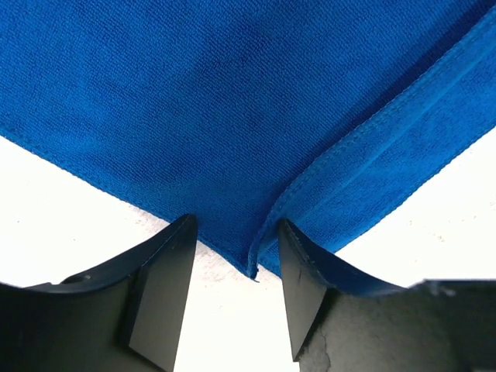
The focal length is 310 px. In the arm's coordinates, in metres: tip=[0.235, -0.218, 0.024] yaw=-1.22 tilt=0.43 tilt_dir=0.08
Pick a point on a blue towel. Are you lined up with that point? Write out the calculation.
Blue towel: at (243, 115)
Where the gripper would land: (235, 217)
Error right in the image ≈ 0.004 m
Error up in the image ≈ 0.053 m
Image right, in the arm's axes = (cos(yaw), sin(yaw)) = (cos(-1.22), sin(-1.22)) = (0.344, -0.939)
Image up, in the arm's axes = (-sin(yaw), cos(yaw)) = (0.939, 0.344)
Move = error right · image right + error up · image up = 0.004 · (0.344, -0.939) + 0.053 · (0.939, 0.344) = (0.051, 0.014) m
Target = tip + move = (0.235, -0.218) + (0.051, 0.014) = (0.286, -0.204) m
Distance to move = √(0.051² + 0.014²) = 0.053 m
Lined up (within 0.02 m)? 0.053 ≥ 0.02, so no
